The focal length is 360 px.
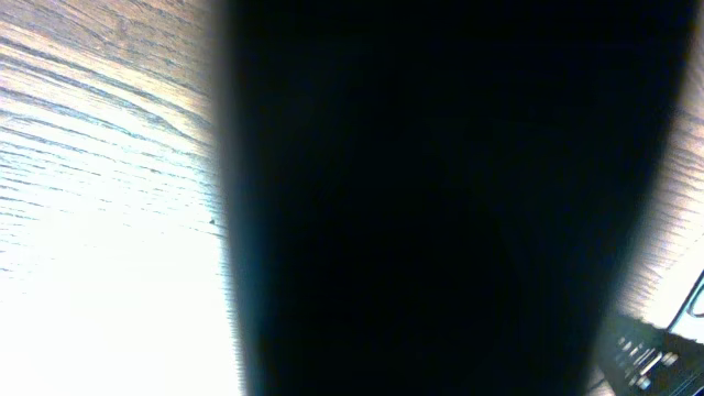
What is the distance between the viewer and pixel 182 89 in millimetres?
124

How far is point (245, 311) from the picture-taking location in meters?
0.18

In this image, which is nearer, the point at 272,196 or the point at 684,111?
the point at 272,196

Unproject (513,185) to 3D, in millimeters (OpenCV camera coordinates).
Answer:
(89, -8, 199)

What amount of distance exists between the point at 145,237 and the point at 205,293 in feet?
0.13

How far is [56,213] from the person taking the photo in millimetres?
130

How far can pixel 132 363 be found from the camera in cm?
17.6

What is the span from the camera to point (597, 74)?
186mm

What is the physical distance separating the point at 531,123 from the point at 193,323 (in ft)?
0.66

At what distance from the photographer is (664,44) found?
0.20 meters

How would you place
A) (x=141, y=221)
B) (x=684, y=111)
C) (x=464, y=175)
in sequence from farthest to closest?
1. (x=684, y=111)
2. (x=464, y=175)
3. (x=141, y=221)

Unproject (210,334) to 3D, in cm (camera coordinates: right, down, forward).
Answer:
(-7.4, 7.0, 18.4)

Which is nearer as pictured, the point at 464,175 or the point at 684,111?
the point at 464,175

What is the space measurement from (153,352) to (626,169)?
30.1 centimetres

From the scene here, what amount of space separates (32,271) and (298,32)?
0.448 ft

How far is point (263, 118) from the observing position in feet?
0.45

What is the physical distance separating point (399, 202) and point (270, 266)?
0.07 m

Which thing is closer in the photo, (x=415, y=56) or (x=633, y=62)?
(x=415, y=56)

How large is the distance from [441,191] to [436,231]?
23 millimetres

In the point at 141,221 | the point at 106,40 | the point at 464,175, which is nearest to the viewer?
the point at 106,40

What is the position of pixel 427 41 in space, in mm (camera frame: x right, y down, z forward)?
(30, -65, 145)

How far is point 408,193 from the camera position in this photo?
0.18 metres

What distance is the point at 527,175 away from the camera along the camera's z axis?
0.20 metres
